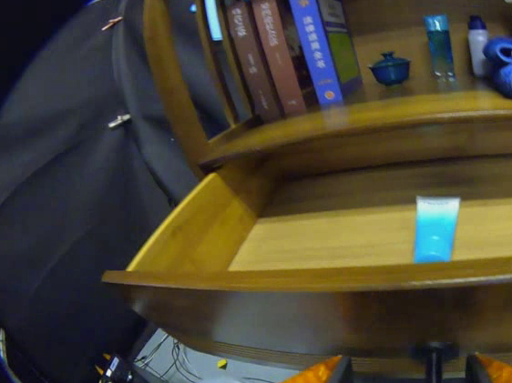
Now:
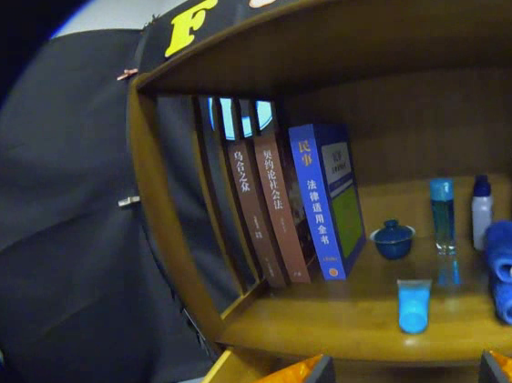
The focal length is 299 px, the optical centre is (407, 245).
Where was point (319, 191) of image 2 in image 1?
[315, 24]
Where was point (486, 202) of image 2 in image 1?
[482, 34]
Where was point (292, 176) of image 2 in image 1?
[289, 18]
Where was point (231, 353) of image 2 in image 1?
[216, 175]
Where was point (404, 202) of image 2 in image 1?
[399, 45]
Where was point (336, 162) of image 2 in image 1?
[331, 10]
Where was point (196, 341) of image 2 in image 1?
hidden
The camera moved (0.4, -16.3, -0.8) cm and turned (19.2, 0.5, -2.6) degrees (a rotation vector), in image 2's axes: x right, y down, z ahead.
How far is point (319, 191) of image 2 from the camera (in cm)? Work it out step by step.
Same point in image 1: (315, 24)
Lens distortion: too large to triangulate
Estimated depth ≈ 39.8 cm
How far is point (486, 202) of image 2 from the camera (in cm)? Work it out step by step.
Same point in image 1: (482, 34)
Lens distortion: too large to triangulate
Estimated depth ≈ 45.4 cm
